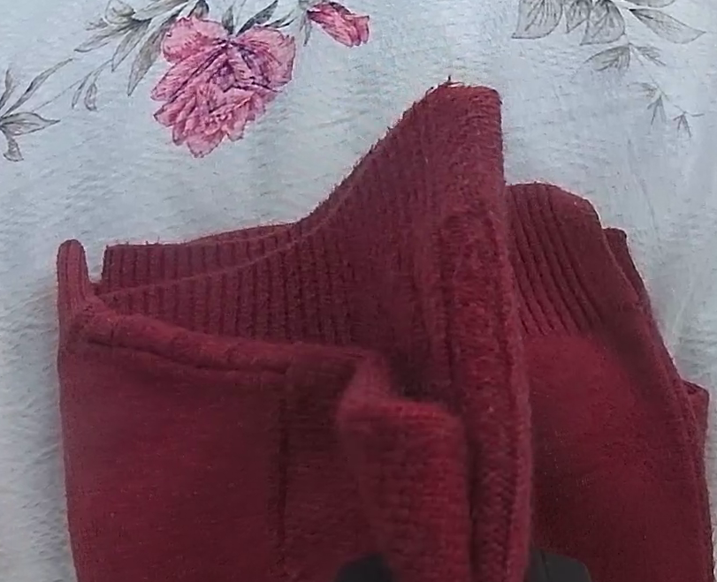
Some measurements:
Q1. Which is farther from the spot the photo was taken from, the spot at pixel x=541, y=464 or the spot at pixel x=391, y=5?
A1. The spot at pixel x=391, y=5

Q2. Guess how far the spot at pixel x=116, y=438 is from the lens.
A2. 16.5 cm

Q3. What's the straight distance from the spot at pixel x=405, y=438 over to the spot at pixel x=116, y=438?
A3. 12.4 cm

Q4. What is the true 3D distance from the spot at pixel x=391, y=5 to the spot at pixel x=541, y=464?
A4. 24.1 cm

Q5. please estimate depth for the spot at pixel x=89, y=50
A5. 27.8 cm

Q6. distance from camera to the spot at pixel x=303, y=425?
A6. 14.2 cm

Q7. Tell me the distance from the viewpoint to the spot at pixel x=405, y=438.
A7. 8.3 cm

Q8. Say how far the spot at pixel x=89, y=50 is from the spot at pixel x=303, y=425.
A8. 27.6 cm

